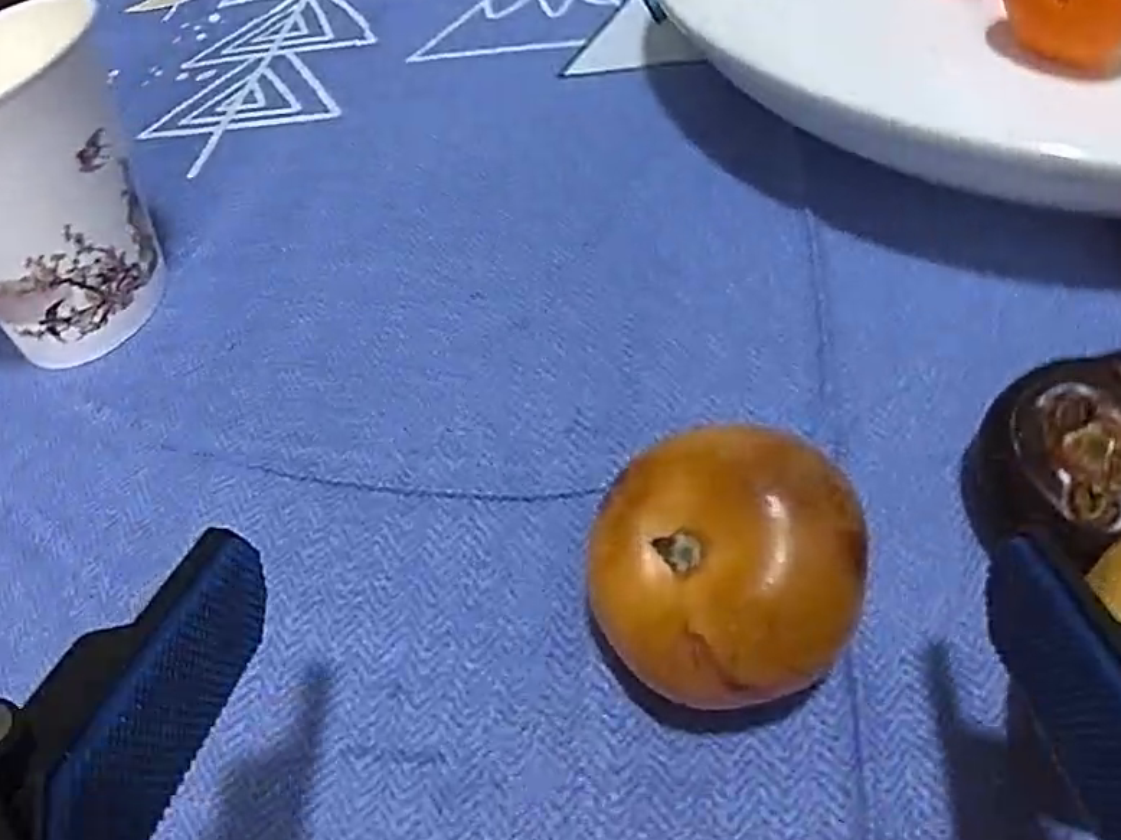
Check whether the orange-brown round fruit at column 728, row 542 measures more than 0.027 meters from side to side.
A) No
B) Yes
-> B)
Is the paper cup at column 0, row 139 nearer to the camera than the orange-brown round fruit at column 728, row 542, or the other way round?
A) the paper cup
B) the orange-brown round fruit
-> B)
